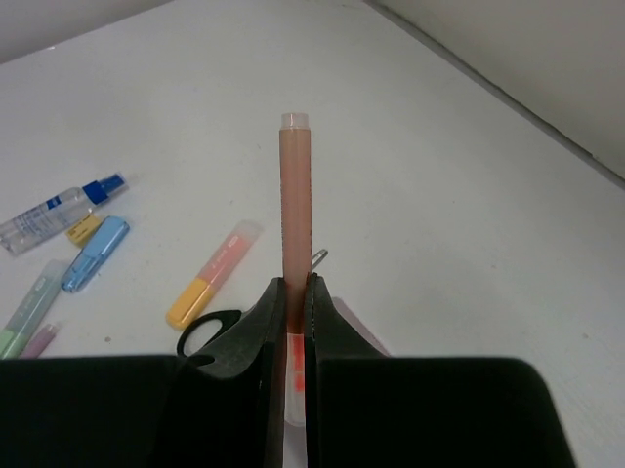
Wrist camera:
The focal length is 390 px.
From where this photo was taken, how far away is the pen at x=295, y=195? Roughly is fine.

0.14m

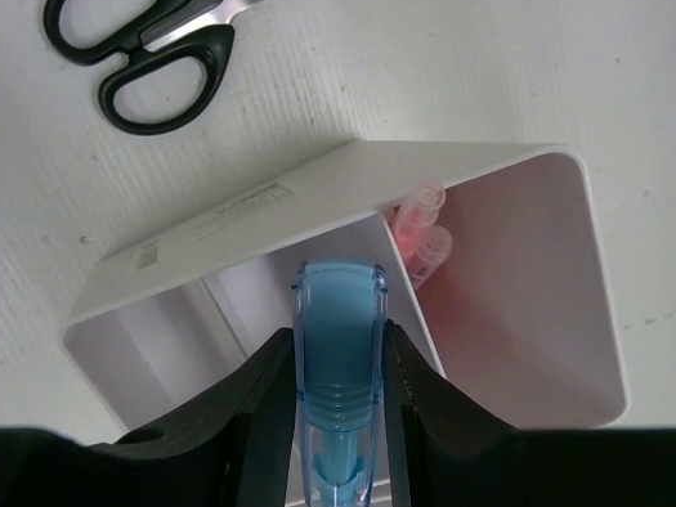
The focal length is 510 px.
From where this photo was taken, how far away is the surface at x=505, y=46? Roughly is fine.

0.26m

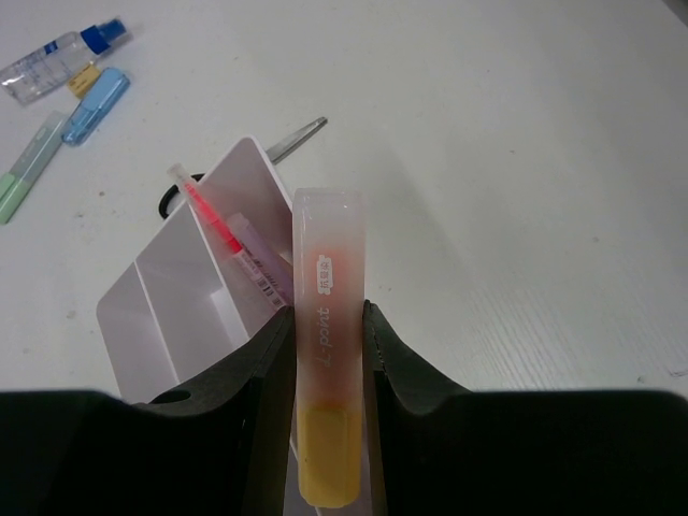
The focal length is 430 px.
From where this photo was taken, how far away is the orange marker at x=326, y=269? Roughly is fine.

0.14m

